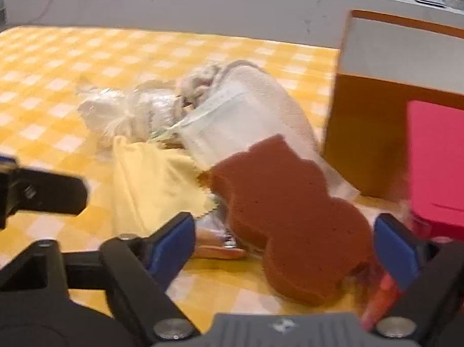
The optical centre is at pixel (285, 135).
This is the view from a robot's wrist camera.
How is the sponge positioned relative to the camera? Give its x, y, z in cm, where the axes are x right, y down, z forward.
[0.5, 5.8, 24.1]
